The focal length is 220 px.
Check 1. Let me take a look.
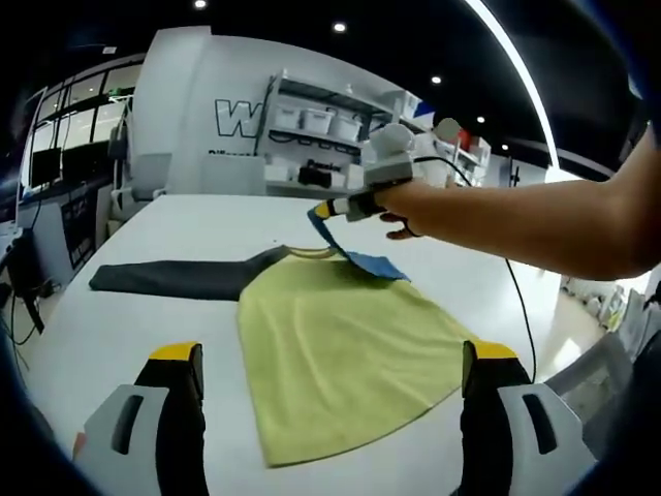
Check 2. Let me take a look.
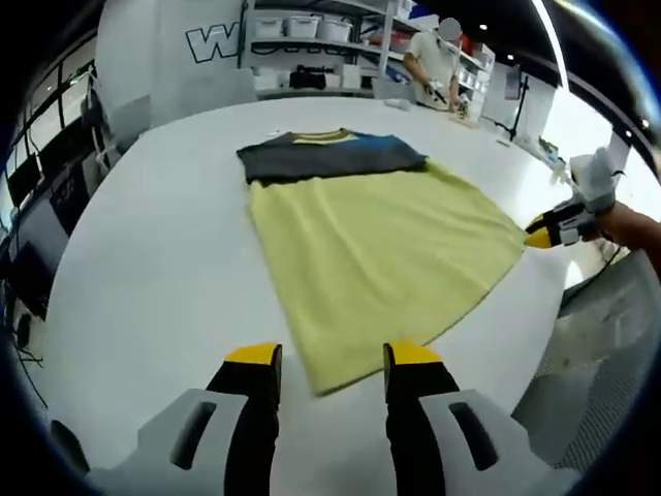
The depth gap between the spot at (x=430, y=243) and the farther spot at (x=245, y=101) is 0.797 m.
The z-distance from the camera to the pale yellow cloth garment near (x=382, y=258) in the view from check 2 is 0.193 m.
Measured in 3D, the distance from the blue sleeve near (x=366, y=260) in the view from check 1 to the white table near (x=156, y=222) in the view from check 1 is 0.617 m.
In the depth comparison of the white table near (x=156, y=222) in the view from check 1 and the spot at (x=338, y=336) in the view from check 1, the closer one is the spot at (x=338, y=336) in the view from check 1.
